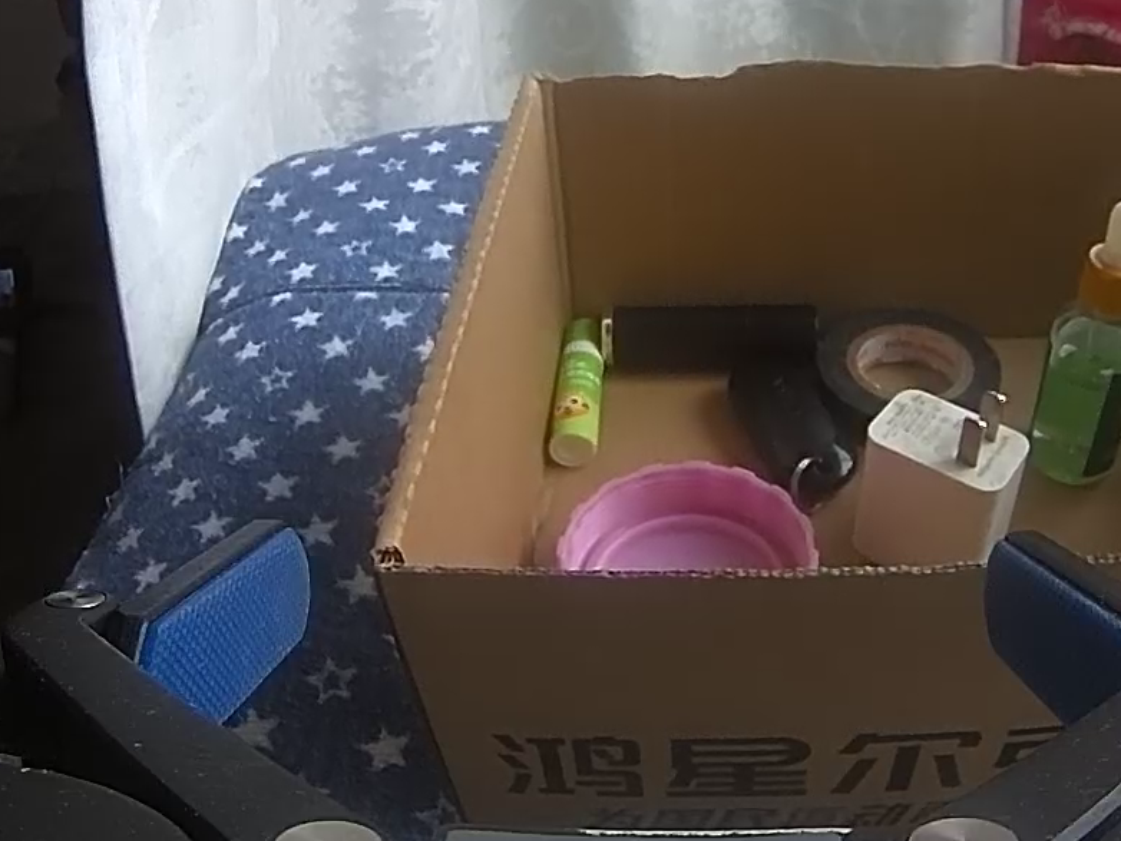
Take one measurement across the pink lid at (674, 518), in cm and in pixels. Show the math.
Physical size ≈ 6.7 cm
Edges: (567, 519), (805, 517)
Size in pixels = √((805 - 567)² + (519 - 517)²) = 238 px
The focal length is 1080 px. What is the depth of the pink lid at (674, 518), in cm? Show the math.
Depth = focal length · physical size / size in pixels = 1080 · 6.7 / 238 = 30.4 cm
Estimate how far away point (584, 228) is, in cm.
38.4
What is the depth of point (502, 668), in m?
0.193
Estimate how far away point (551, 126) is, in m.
0.360
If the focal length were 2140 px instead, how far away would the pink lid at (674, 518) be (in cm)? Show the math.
Depth = focal length · physical size / size in pixels = 2140 · 6.7 / 238 = 60.2 cm
